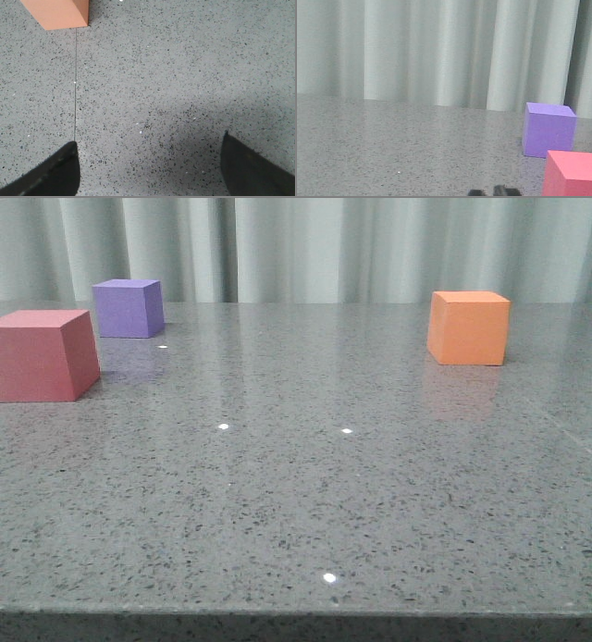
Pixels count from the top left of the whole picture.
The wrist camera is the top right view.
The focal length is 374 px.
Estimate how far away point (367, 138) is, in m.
0.50
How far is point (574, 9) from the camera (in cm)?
66.9
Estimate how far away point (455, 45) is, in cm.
68.5
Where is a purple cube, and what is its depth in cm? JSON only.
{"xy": [549, 129], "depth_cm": 47.8}
